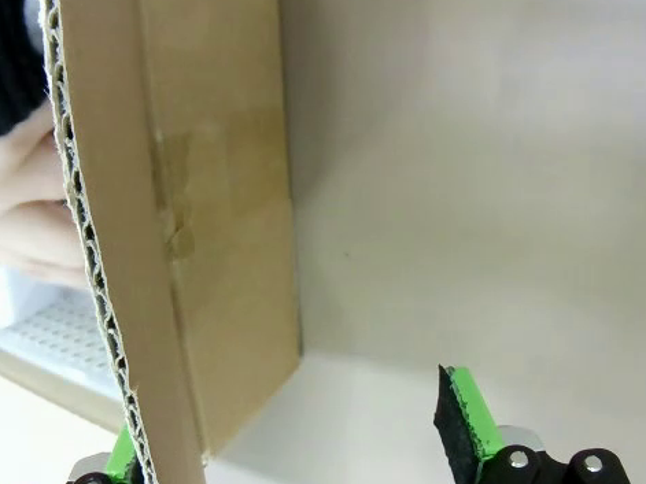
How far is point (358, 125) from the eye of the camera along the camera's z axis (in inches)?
9.53

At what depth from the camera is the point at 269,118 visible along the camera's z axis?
235 mm

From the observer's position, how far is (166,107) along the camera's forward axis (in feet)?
0.544

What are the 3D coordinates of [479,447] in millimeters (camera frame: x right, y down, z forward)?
(36, 46, 104)

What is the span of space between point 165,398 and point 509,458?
13.2 cm

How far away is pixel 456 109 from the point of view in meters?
0.219

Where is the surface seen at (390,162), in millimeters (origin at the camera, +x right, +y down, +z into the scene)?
(33, -39, 241)

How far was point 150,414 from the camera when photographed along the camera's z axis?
0.553ft

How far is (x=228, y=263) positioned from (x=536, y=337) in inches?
6.12

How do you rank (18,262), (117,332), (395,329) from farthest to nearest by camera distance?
(395,329) > (18,262) > (117,332)

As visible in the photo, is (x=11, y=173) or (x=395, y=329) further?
(x=395, y=329)

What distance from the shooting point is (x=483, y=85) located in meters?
0.210

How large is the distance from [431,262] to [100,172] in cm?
16.5

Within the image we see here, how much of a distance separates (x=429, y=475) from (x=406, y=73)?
0.771 ft

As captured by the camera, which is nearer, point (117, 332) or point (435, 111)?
point (117, 332)

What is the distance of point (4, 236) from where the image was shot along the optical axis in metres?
0.186

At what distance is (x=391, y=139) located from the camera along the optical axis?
0.776 ft

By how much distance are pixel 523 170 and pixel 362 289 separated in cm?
10.7

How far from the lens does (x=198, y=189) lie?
19.0cm

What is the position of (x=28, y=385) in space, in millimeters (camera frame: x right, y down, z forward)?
(-188, 91, 271)

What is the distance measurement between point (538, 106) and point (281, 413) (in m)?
0.247

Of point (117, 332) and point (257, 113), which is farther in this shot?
point (257, 113)

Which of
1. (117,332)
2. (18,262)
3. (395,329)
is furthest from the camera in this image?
(395,329)
